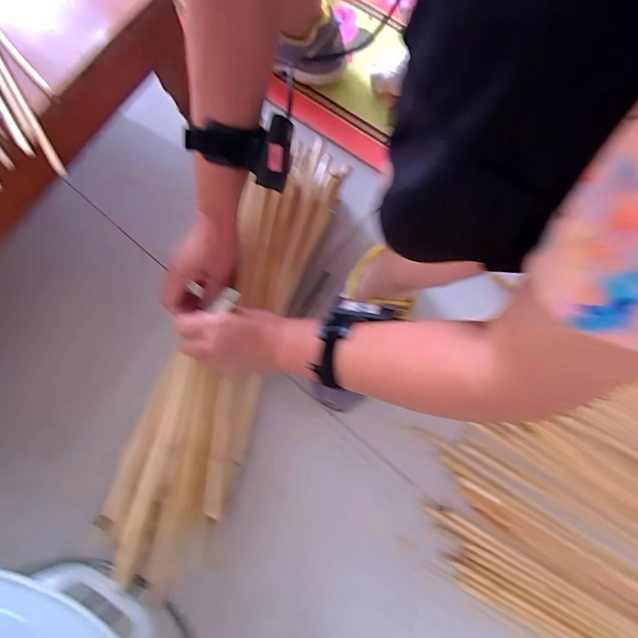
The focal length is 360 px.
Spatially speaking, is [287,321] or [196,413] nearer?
[287,321]

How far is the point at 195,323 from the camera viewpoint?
37.5cm

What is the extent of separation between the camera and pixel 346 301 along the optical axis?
0.39 m

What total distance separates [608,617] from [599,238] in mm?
587

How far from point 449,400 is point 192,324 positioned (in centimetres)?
26.1

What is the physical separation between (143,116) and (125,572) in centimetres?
69.7

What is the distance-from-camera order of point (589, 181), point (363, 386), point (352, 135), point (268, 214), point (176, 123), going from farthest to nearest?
1. point (176, 123)
2. point (352, 135)
3. point (268, 214)
4. point (363, 386)
5. point (589, 181)

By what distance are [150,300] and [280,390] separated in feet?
1.43

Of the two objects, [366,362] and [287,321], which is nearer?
[366,362]

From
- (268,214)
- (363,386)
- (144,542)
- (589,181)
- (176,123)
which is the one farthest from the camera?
(176,123)

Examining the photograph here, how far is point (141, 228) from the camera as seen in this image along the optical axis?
26.85 inches

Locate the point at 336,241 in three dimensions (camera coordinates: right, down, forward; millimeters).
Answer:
(28, -124, 575)

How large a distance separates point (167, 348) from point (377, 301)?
23.36 inches

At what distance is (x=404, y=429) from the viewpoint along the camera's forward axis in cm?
50.6

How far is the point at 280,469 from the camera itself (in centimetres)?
55.0

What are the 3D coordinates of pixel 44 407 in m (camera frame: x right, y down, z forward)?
(-0.501, 0.162, 0.652)

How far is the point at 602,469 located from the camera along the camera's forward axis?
51.4 cm

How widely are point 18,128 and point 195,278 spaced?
0.21 m

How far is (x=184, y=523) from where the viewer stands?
1.265 feet

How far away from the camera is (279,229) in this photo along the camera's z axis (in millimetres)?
479

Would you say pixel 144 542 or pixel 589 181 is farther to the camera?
pixel 144 542

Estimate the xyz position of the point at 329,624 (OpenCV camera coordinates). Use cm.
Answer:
(1.7, 48.4, 56.7)

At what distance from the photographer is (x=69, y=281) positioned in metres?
0.59
